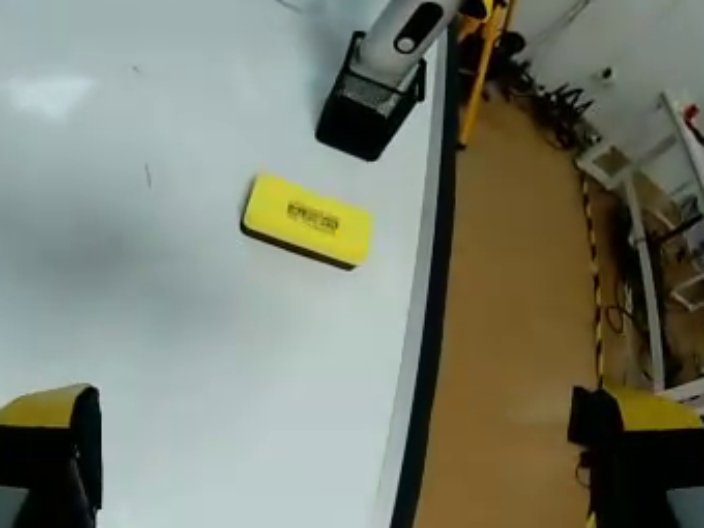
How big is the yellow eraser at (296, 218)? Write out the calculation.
Real size ≈ 10.6 cm
Endpoints: (249, 201), (368, 245)
Apparent size = √((368 − 249)² + (245 − 201)²) = 127 px
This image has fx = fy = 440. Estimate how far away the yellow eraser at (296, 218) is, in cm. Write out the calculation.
Depth = focal length × real size ÷ apparent size = 440 × 10.6 ÷ 127 = 36.7 cm
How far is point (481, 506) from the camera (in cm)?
109.9
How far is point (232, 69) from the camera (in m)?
0.443
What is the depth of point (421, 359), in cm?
37.3
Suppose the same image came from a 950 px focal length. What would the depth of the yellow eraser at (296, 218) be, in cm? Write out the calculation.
Depth = focal length × real size ÷ apparent size = 950 × 10.6 ÷ 127 = 79.3 cm
